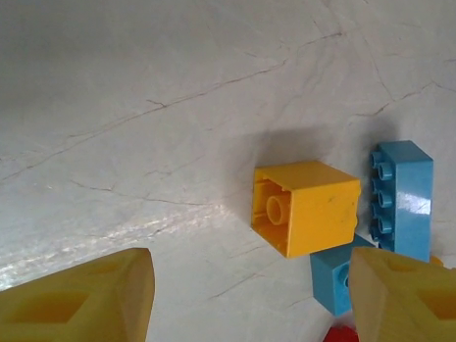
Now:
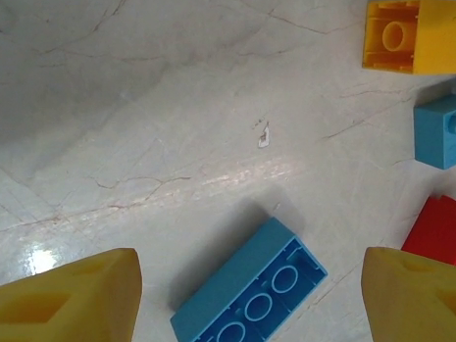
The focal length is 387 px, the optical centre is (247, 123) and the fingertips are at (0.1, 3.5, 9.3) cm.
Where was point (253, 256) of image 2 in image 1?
out of view
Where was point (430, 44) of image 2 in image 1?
[303, 229]
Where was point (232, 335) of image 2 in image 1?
out of view
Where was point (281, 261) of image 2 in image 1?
out of view
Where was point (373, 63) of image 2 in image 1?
[259, 227]
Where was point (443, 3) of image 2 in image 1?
[317, 189]
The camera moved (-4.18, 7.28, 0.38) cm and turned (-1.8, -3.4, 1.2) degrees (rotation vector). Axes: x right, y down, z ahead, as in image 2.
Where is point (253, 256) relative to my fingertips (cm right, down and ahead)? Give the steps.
In image 1: out of view, so can't triangulate
Estimated depth ~ 16.5 cm
Right of the camera = (x - centre x) * depth / focal length = (253 - 247) * 16.5 / 387 = 0.3 cm
Down from the camera = (y - centre y) * depth / focal length = (256 - 123) * 16.5 / 387 = 5.7 cm
From the fingertips = (right, down, depth) - fingertips = (0.3, 5.7, 16.5) - (0.1, 3.5, 9.3) = (0.2, 2.2, 7.2) cm
Would the fingertips close on that exact spot? no
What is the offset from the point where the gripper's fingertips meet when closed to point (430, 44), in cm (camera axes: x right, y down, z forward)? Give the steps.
In image 1: (303, 229)
Lens distortion: small
With the camera's turn undone = (303, 229) rotated by (1.8, 3.4, -1.2) degrees = (328, 216)
Disparity in y = 216 - 44 = 172 px
Pixels from centre = 216 - 123 = 93 px
Depth = (focal length * move down - pixels from centre * move ahead) / disparity = (387 * 7.28 - 93 * 0.38) / 172 = (2817.36 - 35.34) / 172 = 2782.02 / 172 = 16.2 cm
Right of the camera = (x - centre x) * depth / focal length = (430 - 247) * 16.2 / 387 = 7.7 cm
Down from the camera = (y - centre y) * depth / focal length = (44 - 123) * 16.2 / 387 = -3.3 cm
From the fingertips = (right, down, depth) - fingertips = (7.7, -3.3, 16.2) - (0.1, 3.5, 9.3) = (7.6, -6.8, 6.9) cm
Would the fingertips close on that exact spot? no
